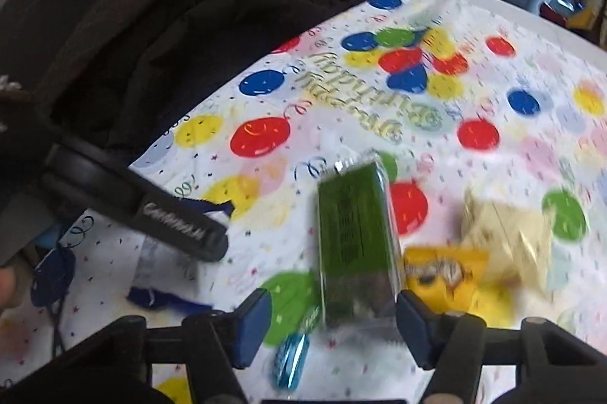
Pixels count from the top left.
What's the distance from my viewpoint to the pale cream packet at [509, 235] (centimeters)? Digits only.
20.5
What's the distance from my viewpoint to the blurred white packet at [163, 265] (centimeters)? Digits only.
23.5
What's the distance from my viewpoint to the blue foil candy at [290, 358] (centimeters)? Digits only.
19.8
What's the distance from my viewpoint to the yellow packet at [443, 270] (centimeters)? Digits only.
20.8
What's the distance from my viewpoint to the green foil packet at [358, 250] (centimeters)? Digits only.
21.0
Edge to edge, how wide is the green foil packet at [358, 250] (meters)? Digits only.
0.048
